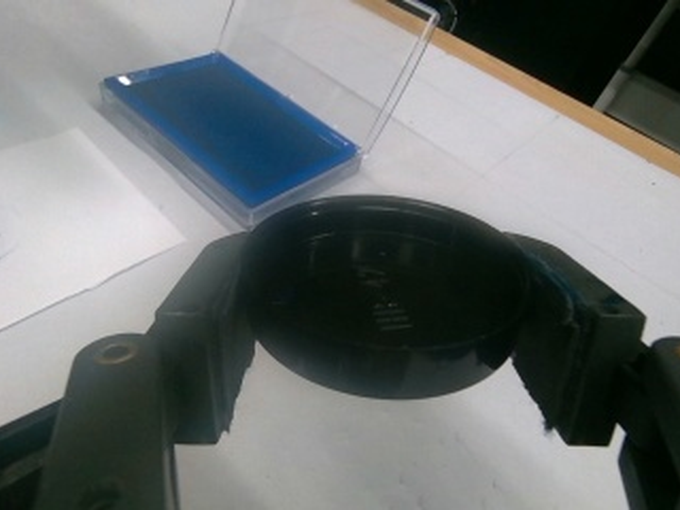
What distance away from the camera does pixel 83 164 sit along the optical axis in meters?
0.240

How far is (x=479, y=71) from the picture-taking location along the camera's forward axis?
1.396 ft

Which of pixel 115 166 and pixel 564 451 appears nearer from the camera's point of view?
pixel 564 451

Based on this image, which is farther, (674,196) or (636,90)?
(636,90)

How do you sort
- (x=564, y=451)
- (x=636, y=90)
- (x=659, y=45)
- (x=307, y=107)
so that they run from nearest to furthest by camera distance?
1. (x=564, y=451)
2. (x=307, y=107)
3. (x=659, y=45)
4. (x=636, y=90)

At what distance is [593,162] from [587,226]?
0.282 ft

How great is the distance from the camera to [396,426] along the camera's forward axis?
17.7cm

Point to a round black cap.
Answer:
[383, 302]

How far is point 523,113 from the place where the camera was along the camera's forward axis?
0.383 m

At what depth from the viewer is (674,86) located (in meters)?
1.346

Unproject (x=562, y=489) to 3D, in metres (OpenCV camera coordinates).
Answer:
(0.084, 0.088, 0.173)

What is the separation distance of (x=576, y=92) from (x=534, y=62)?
0.612ft

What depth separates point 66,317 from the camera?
180mm

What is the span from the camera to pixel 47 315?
179 millimetres

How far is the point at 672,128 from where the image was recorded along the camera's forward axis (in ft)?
4.604

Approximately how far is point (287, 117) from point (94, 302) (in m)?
0.153

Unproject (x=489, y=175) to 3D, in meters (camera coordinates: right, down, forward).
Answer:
(0.100, -0.053, 0.310)

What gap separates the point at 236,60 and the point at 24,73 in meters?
0.130
